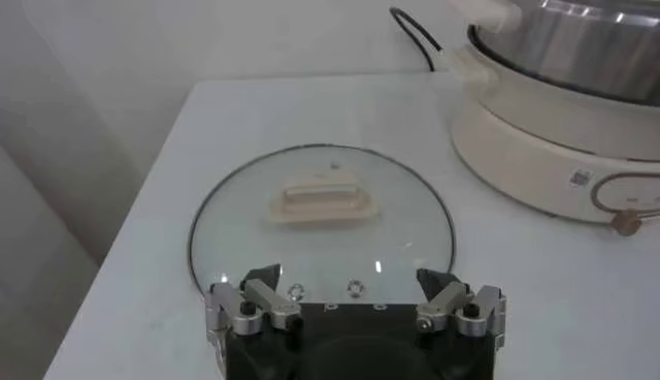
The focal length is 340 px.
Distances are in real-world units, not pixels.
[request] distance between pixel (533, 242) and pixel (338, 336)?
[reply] Approximately 0.299 m
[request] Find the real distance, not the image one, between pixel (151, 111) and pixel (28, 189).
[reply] Approximately 0.230 m
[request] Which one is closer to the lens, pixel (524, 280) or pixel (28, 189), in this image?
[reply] Pixel (524, 280)
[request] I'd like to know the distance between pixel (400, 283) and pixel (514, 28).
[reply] Approximately 0.256 m
